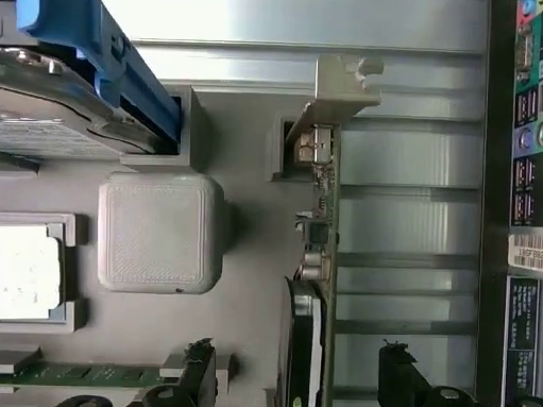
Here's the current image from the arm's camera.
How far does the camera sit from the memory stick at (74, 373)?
22.4 centimetres
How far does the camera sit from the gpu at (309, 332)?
16.5 centimetres
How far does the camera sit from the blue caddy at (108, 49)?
10.5 centimetres
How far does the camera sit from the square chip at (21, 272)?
22.0 centimetres
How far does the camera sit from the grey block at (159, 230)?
9.8 centimetres
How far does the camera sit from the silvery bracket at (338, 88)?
11.8 centimetres
